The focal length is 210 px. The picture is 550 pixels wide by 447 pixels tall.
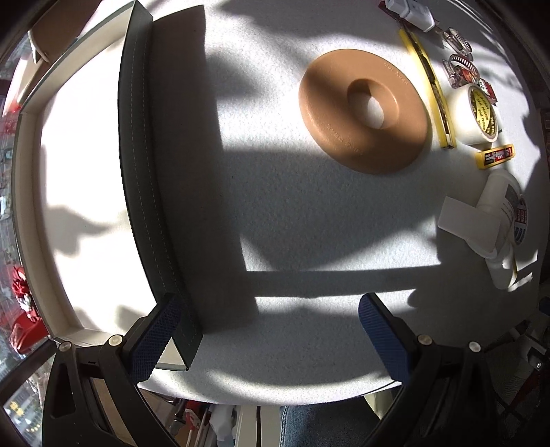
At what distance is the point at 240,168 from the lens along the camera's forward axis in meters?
0.124

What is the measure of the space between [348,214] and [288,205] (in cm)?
3.8

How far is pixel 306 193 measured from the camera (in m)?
0.125

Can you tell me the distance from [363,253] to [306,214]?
1.88 inches

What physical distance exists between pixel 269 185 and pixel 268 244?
37 mm

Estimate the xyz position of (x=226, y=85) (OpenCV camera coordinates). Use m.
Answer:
(-0.028, -0.097, 0.110)

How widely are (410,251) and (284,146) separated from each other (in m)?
0.114

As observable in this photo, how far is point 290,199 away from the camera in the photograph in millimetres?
127

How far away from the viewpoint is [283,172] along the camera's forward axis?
0.123 meters

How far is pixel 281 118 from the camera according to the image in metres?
0.114

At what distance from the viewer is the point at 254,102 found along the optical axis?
0.370 ft

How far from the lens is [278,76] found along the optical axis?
10.7 cm

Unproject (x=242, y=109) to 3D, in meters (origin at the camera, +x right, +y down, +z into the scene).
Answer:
(-0.017, -0.078, 0.114)

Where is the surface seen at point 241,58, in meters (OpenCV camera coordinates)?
(-0.019, -0.117, 0.104)

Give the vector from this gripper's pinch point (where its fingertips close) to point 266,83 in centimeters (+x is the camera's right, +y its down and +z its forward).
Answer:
(-0.2, -13.0, -2.2)

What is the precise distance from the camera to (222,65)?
10.6cm

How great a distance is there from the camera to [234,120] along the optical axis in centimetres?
11.6

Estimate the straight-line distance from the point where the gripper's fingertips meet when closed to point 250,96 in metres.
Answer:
0.123

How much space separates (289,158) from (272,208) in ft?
0.106
